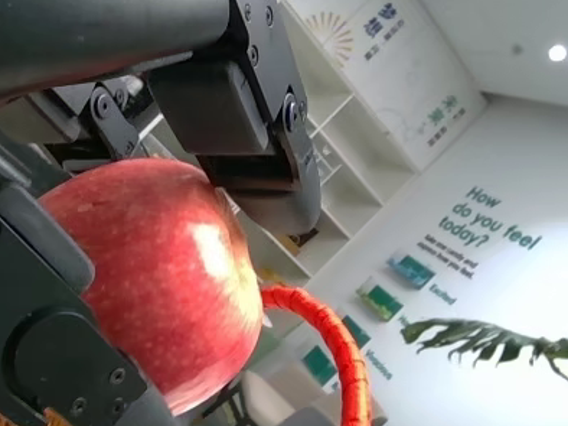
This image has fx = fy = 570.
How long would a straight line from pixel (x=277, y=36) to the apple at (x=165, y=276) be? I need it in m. 0.061
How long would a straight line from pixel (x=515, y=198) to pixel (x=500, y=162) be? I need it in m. 0.339
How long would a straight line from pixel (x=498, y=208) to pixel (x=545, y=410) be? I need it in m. 1.254
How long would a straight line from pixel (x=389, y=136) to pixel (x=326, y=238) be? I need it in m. 0.882
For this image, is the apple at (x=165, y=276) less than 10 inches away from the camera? yes
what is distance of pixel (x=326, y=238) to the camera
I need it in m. 4.317
